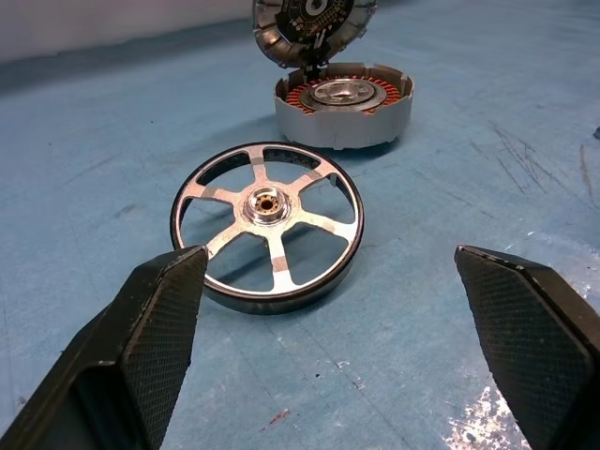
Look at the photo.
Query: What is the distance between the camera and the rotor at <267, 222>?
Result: 15.9 cm.
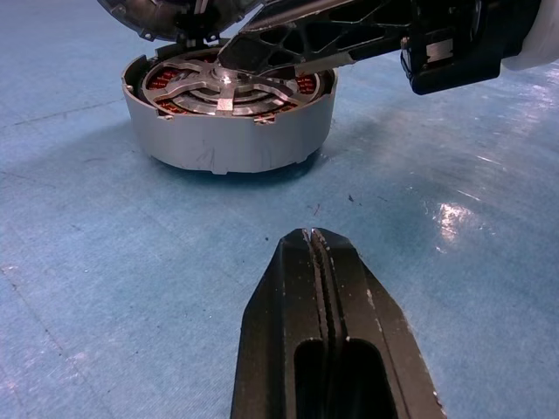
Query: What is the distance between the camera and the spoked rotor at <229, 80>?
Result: 15.2 cm.
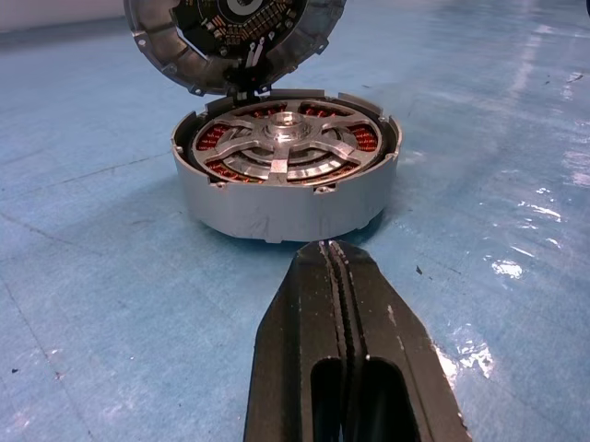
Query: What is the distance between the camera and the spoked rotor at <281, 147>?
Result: 15.0 cm.
